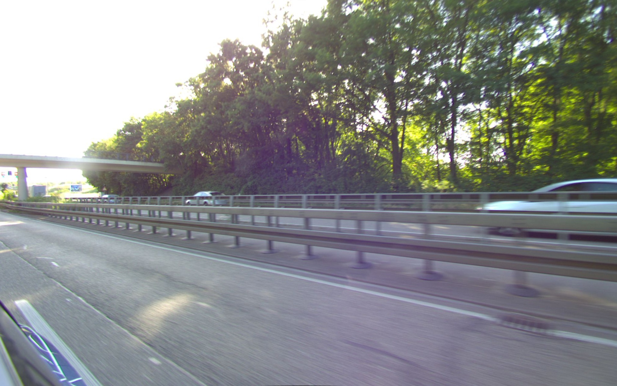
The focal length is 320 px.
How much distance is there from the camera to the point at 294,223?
43.4ft

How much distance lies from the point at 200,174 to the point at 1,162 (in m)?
23.3

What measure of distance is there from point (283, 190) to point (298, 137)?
5477 mm

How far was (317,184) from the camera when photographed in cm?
2970

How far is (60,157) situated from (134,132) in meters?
14.7

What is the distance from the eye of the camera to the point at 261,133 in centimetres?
3051

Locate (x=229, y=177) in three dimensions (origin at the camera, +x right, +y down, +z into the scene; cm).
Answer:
(-897, -171, 3866)

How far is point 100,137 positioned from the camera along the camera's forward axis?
74.3 meters

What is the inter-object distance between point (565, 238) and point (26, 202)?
43693 millimetres

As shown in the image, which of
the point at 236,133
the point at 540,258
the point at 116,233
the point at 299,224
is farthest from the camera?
the point at 236,133

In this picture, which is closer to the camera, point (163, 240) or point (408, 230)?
point (408, 230)

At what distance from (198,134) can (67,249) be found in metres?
24.0

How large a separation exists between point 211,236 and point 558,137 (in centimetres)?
2377

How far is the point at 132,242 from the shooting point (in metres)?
10.8

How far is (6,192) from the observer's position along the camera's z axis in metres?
48.9

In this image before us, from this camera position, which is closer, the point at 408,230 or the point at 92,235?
the point at 408,230

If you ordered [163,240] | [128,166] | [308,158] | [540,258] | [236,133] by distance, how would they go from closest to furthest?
[540,258]
[163,240]
[308,158]
[236,133]
[128,166]

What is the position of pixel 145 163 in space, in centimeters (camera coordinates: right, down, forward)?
(-2385, -411, 4838)

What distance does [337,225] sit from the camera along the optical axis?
38.3 feet

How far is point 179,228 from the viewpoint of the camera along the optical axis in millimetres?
10134

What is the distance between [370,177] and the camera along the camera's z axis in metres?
27.1

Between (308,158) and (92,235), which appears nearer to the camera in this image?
(92,235)

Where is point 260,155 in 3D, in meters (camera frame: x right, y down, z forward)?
(-5.22, -4.28, 38.34)
